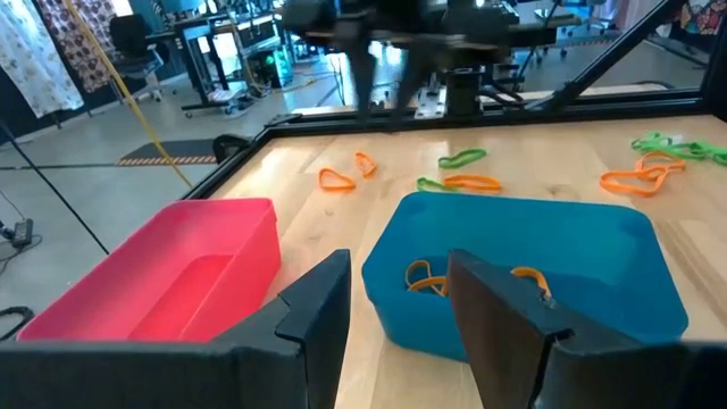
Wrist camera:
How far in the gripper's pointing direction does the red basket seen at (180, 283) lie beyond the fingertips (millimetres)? Around 228 millimetres.
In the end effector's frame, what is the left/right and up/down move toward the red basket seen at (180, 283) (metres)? Left by 0.20 metres and down by 0.15 metres.
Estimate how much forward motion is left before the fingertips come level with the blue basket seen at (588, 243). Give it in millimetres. Around 170 millimetres.
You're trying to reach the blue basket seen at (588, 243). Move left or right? Right.
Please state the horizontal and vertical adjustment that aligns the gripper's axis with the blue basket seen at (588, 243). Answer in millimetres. Right by 167 millimetres and down by 72 millimetres.
